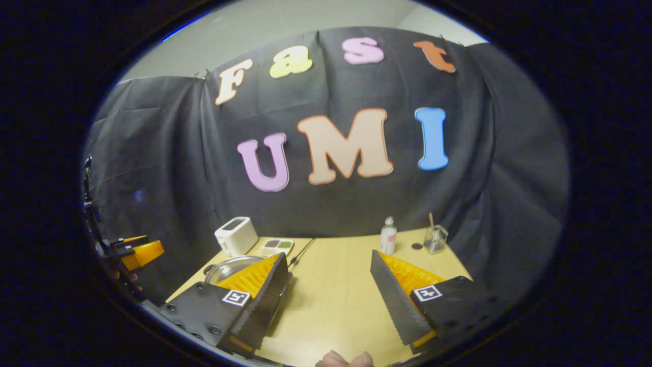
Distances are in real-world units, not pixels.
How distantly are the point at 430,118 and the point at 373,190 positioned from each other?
0.434 m

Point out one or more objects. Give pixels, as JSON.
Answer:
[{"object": "pot", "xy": [224, 267]}]

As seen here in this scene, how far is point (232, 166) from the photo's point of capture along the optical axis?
29.16 inches

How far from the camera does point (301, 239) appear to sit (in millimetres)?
796

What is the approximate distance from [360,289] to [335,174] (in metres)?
0.514

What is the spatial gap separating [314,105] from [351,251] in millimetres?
725

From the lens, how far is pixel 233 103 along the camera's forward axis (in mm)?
634

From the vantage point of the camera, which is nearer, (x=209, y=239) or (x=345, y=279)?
(x=345, y=279)

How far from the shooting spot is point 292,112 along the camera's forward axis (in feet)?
2.033

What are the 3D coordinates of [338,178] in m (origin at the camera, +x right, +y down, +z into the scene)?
(0.048, -0.047, 0.682)

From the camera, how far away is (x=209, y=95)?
649mm

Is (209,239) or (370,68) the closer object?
(370,68)

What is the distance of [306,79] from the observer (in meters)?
0.560

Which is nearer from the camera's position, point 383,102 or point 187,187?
point 383,102

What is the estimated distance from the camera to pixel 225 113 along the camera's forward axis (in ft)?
2.158

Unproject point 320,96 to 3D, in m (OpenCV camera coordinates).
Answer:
(-0.026, -0.429, 0.577)

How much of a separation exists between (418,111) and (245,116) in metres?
0.782

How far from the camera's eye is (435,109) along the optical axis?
49.1 cm
